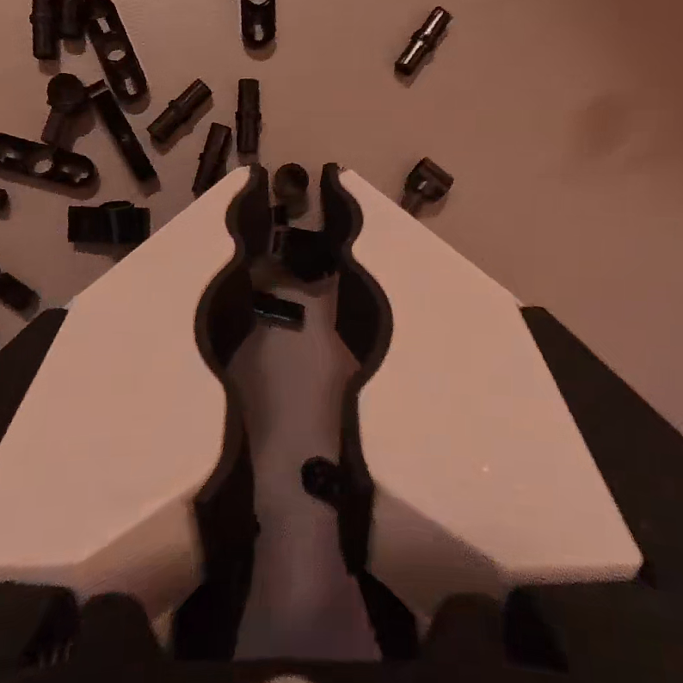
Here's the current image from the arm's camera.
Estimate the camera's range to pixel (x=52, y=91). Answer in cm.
13.4 cm.
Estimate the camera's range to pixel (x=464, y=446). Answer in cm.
7.8 cm.
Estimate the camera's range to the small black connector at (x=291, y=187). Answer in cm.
15.2 cm.
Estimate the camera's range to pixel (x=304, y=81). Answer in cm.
15.0 cm.
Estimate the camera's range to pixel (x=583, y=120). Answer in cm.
16.3 cm.
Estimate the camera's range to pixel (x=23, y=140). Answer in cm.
13.9 cm.
